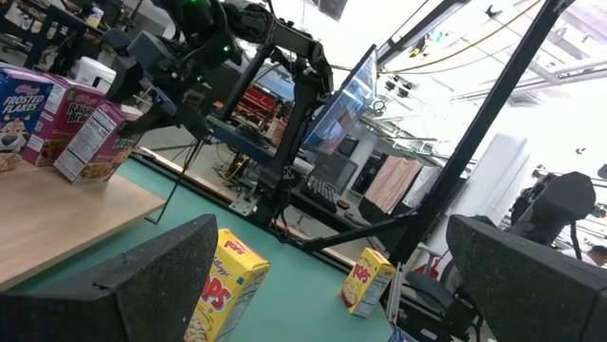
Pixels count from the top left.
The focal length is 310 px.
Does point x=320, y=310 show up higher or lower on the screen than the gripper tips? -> lower
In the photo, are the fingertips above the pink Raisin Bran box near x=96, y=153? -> no
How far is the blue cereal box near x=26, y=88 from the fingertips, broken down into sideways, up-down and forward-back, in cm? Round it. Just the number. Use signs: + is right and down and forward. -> [-33, -3, +26]
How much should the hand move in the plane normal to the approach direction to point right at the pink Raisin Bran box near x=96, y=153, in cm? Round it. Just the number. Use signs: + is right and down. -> [-30, +6]
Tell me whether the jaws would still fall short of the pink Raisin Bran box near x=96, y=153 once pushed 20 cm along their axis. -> yes
